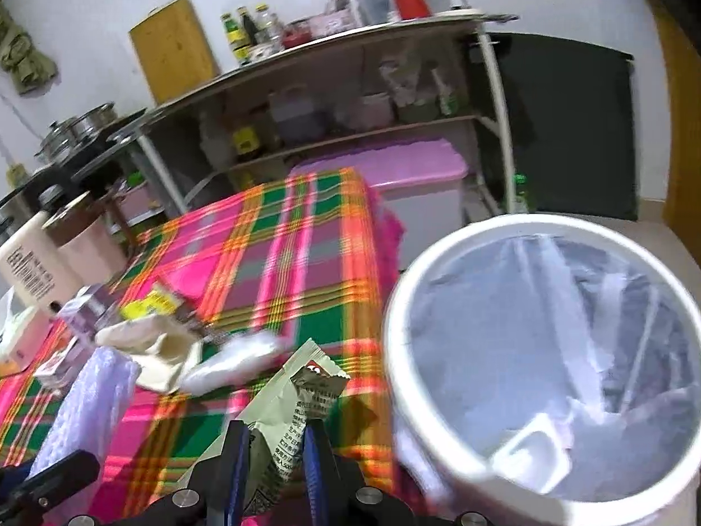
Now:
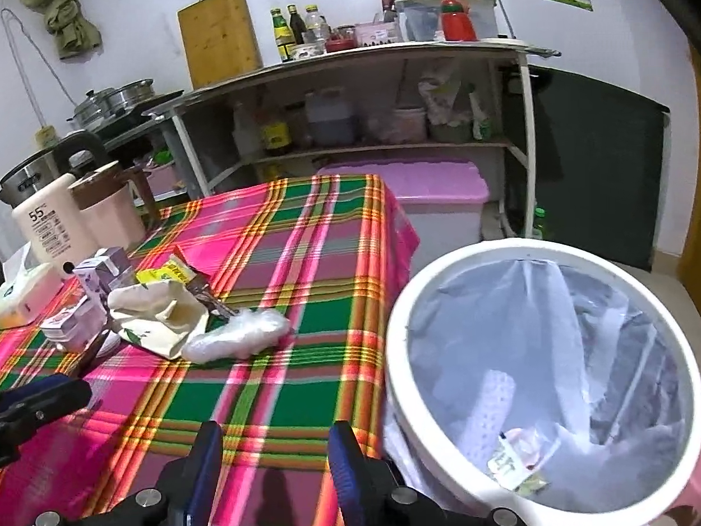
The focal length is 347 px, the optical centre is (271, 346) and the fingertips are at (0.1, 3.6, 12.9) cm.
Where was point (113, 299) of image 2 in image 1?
[102, 339]
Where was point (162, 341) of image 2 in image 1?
[157, 376]
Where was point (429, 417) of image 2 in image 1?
[437, 416]
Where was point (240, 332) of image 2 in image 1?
[235, 360]
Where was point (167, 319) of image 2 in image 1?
[159, 353]
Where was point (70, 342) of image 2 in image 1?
[67, 386]
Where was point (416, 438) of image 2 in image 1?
[427, 442]
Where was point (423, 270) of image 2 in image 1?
[414, 263]
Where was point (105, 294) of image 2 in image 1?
[93, 335]
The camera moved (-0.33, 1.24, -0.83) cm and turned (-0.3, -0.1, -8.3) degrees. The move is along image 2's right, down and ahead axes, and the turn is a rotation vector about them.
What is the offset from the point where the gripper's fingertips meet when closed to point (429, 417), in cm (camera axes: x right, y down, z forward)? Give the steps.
In image 1: (437, 416)
Lens distortion: too large to triangulate
Estimated depth: about 15.2 cm
Right of the camera: about 7.6 cm
Down from the camera: about 3.4 cm
From the fingertips = (right, down, depth) - fingertips = (7.6, 3.4, 15.2) - (0.1, 3.6, 12.9) = (7.5, -0.2, 2.3) cm
Between the fingers? no
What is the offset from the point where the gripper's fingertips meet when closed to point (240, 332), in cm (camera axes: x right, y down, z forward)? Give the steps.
In image 1: (235, 360)
Lens distortion: small
Without the rotation = (235, 360) rotated by (0.3, 0.1, 8.3) degrees = (234, 353)
Shift in y = 353 - 332 = 21 px
Pixels from centre = 353 - 346 = 7 px
Depth = (focal length * move down - pixels from centre * move ahead) / shift = (347 * 1.24 - 7 * (-0.83)) / 21 = (430.28 - (-5.81)) / 21 = 436.09 / 21 = 20.8 cm
Right of the camera = (x - centre x) * depth / focal length = (240 - 271) * 20.8 / 347 = -1.9 cm
Down from the camera = (y - centre y) * depth / focal length = (332 - 346) * 20.8 / 347 = -0.8 cm
From the fingertips = (right, down, depth) - fingertips = (-1.9, -0.8, 20.8) - (0.1, 3.6, 12.9) = (-2.0, -4.4, 7.9) cm
Between the fingers? no
